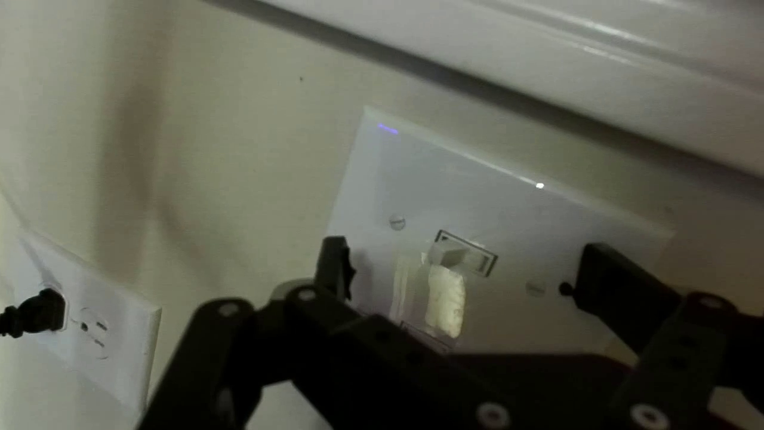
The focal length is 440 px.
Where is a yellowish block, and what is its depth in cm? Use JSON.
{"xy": [447, 301], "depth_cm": 18.3}
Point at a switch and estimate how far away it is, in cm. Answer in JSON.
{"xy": [451, 254], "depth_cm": 17.8}
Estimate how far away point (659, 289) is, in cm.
12.4
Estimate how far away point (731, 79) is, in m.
0.127
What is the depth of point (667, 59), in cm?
13.3
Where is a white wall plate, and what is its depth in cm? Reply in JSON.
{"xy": [513, 221], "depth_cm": 16.6}
